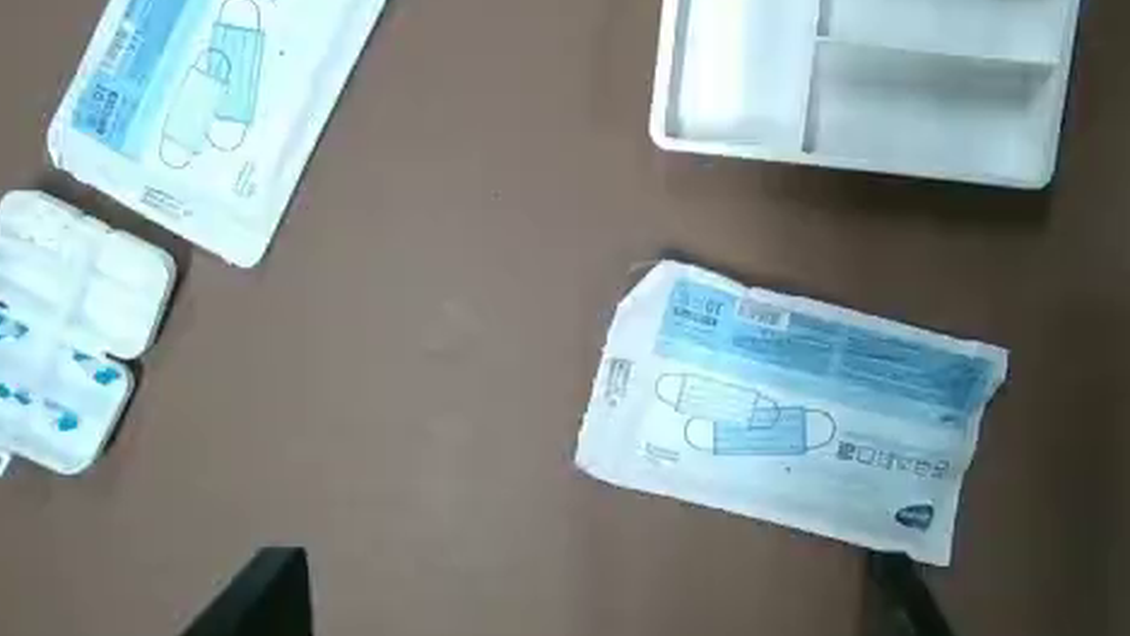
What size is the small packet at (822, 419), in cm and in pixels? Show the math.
True size ~ 23.9 cm
Opposite edges: (601, 361), (969, 459)
Apparent size = sqrt((969 - 601)**2 + (459 - 361)**2) = 381 px
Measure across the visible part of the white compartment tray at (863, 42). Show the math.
True size ~ 23.5 cm
Opposite edges: (663, 19), (1068, 64)
Apparent size = sqrt((1068 - 663)**2 + (64 - 19)**2) = 407 px
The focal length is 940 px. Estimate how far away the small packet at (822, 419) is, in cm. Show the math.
Distance = focal length * true size / apparent size = 940 * 23.9 / 381 = 59.0 cm
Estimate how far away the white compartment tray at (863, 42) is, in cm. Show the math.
Distance = focal length * true size / apparent size = 940 * 23.5 / 407 = 54.3 cm
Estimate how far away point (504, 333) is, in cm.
58.5
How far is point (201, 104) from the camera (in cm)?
56.2
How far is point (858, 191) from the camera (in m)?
0.574
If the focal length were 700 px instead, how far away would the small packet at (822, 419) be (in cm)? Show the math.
Distance = focal length * true size / apparent size = 700 * 23.9 / 381 = 43.9 cm
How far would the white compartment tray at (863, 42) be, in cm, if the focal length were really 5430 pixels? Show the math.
Distance = focal length * true size / apparent size = 5430 * 23.5 / 407 = 313.5 cm
